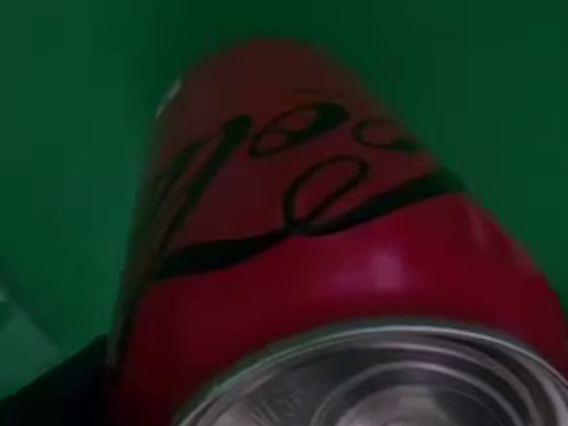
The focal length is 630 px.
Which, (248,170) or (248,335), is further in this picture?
(248,170)

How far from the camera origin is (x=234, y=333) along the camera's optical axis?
0.233 ft

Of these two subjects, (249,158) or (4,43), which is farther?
(4,43)

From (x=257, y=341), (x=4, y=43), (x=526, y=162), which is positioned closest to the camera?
(x=257, y=341)

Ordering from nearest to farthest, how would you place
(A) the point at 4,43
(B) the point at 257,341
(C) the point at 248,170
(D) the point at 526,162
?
(B) the point at 257,341, (C) the point at 248,170, (A) the point at 4,43, (D) the point at 526,162

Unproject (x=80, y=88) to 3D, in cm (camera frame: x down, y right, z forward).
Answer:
(-3.7, -6.1, 18.9)

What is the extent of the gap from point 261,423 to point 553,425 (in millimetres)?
35

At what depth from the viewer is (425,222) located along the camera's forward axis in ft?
0.253

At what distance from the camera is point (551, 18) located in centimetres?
19.2

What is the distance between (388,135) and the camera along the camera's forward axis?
10.0 centimetres

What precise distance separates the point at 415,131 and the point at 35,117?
117mm

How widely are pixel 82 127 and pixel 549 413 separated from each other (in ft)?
0.521

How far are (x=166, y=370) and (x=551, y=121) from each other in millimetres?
170

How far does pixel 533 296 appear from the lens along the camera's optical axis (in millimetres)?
78

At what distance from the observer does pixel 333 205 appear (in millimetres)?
79

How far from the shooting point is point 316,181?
84 millimetres

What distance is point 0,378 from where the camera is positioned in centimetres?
22.5

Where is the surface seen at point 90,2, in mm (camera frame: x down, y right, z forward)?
(-59, -55, 180)

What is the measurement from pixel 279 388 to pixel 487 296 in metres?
0.026

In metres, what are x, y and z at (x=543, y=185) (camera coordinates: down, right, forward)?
(-0.009, 0.085, 0.212)

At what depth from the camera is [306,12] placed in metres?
0.186

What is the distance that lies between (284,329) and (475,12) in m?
0.150

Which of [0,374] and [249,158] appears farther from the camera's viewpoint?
[0,374]
